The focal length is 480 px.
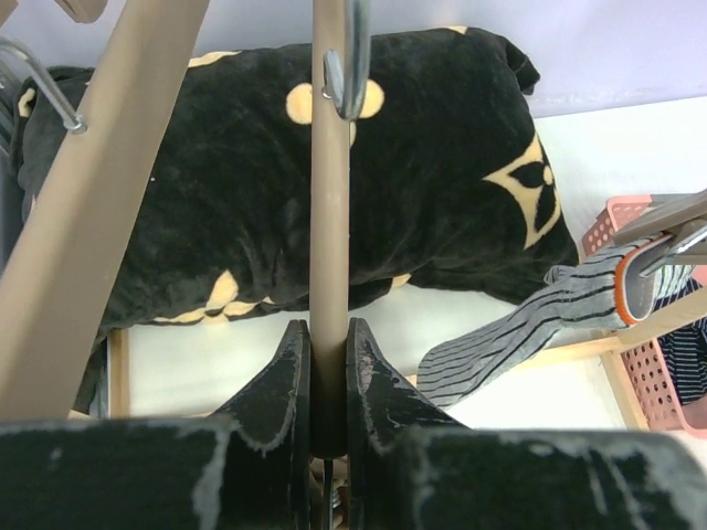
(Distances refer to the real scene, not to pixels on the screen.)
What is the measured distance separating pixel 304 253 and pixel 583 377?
0.383 metres

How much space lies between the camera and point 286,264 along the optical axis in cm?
49.7

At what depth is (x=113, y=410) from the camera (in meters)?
0.521

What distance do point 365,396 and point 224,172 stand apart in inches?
15.84

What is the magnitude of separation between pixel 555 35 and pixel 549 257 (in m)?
0.332

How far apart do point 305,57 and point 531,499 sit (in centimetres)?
53.6

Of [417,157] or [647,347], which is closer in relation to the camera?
[417,157]

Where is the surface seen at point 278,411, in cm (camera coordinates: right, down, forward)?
(-1.2, 2.4, 7.7)

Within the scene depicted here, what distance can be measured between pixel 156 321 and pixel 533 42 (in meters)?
0.623

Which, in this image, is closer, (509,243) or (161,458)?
(161,458)

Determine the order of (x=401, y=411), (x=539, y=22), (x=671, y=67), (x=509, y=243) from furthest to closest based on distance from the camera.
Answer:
(x=671, y=67) > (x=539, y=22) > (x=509, y=243) > (x=401, y=411)

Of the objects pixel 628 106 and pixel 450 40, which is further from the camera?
pixel 628 106

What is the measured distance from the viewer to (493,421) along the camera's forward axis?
56.7 cm

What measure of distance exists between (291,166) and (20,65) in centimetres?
33.9

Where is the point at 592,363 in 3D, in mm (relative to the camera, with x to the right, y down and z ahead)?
(301, 124, 608)

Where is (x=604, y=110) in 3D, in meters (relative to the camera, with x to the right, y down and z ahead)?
(0.414, -0.255, 0.798)

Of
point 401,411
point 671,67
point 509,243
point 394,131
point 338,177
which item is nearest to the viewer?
point 401,411

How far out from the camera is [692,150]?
2.545 feet

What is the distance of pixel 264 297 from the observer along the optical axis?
0.539 metres

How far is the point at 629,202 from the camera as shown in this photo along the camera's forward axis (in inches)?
24.40

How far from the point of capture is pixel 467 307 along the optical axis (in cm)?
62.6

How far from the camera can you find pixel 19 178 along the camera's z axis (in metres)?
0.489

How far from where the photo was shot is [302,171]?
469mm
